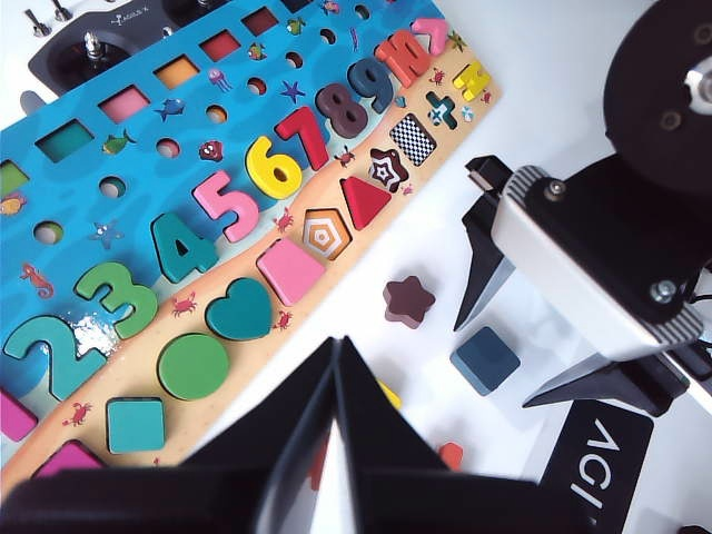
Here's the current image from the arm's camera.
Which is nearer to the camera, would you say: the spot at pixel (x=417, y=193) or the spot at pixel (x=612, y=391)?
The spot at pixel (x=612, y=391)
Which is nearer to the camera, would you say: the spot at pixel (x=183, y=110) or the spot at pixel (x=421, y=209)?
The spot at pixel (x=183, y=110)
Need depth of the spot at pixel (x=131, y=185) from the camera.
29.0 centimeters
Depth estimate for the spot at pixel (x=19, y=52), please.
30.7 centimeters
What's the straight distance from the spot at pixel (x=183, y=110) over to the spot at pixel (x=612, y=391)?
28.5 centimeters
